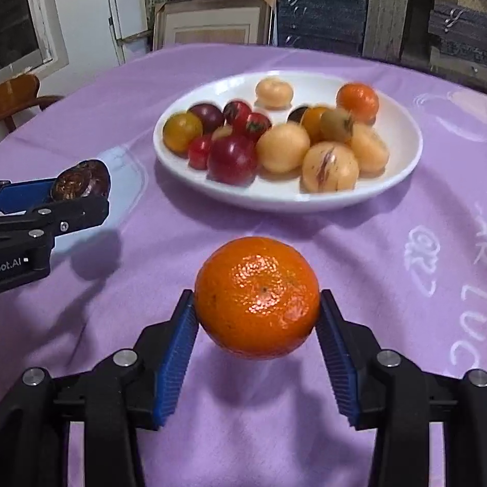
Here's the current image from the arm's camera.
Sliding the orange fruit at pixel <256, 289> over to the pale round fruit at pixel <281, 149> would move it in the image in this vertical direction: up.
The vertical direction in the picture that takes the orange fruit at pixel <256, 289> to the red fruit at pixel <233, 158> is up.
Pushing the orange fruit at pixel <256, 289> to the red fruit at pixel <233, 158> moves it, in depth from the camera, farther
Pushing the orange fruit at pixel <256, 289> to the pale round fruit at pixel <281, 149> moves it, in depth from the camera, farther
